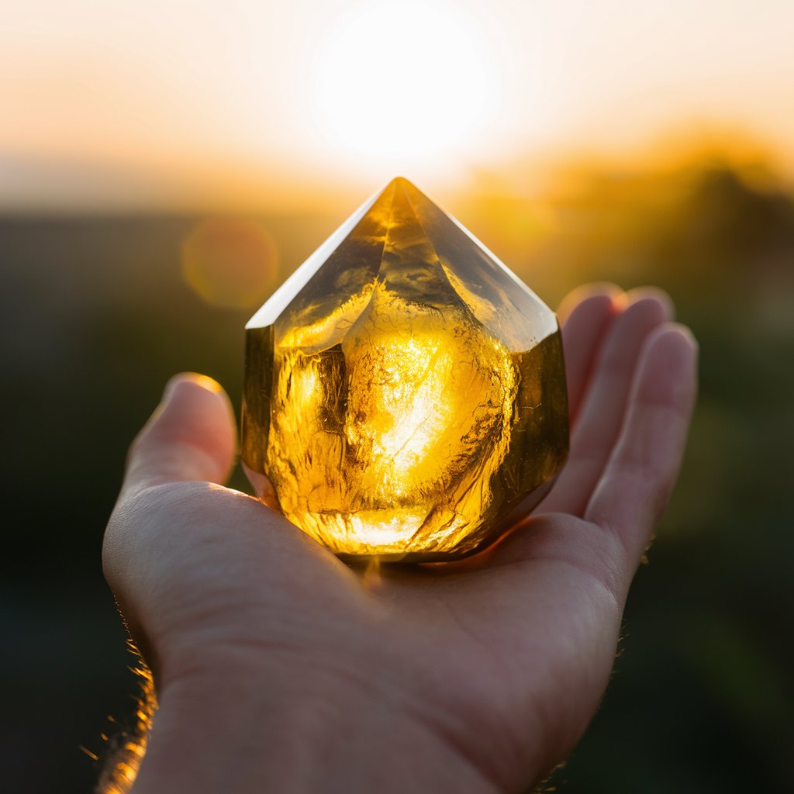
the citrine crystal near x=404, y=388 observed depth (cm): 28
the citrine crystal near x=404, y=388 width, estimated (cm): 8
